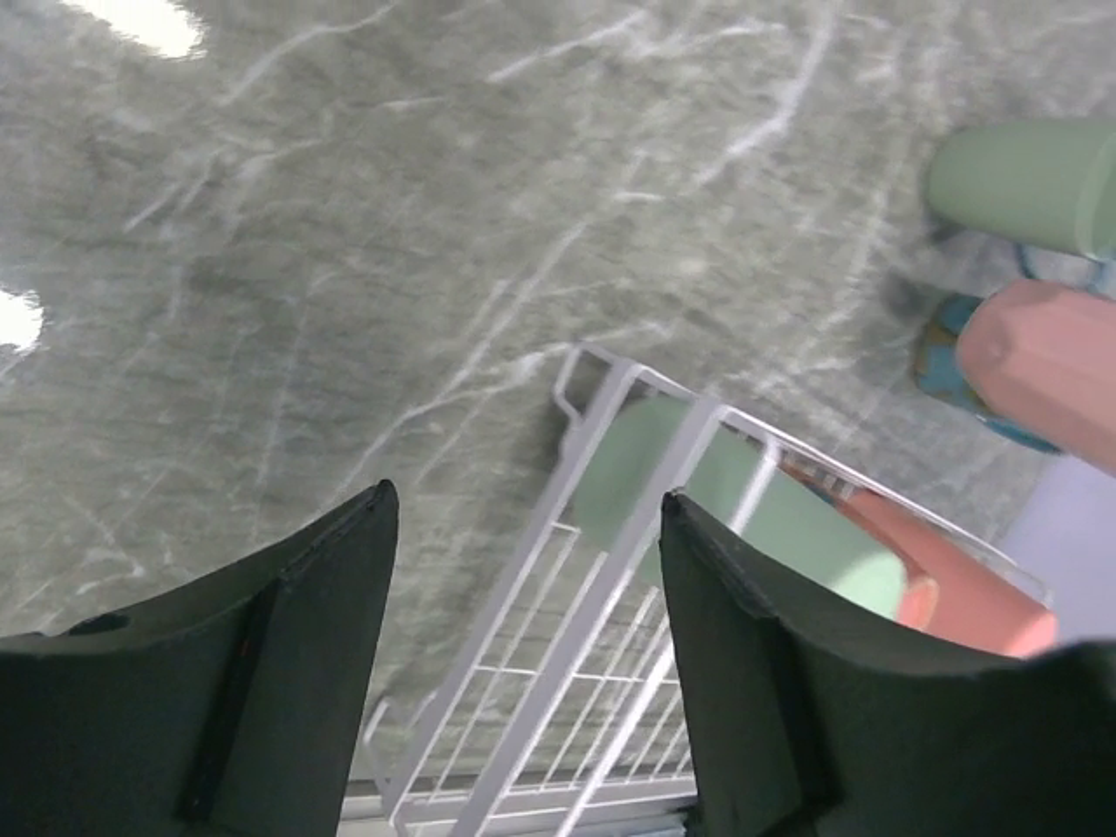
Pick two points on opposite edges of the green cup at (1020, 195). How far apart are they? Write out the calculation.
Physical size ≈ 7.3 cm
Edge pixels: (1020, 121), (1020, 241)
Apparent size = 241 − 121 = 120 px
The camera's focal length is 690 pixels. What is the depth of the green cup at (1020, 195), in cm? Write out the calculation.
Depth = focal length × physical size ÷ apparent size = 690 × 7.3 ÷ 120 = 42.0 cm
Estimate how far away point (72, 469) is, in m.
0.26
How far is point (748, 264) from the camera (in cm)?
39.9
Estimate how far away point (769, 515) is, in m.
0.27
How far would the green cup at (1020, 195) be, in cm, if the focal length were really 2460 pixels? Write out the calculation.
Depth = focal length × physical size ÷ apparent size = 2460 × 7.3 ÷ 120 = 149.7 cm
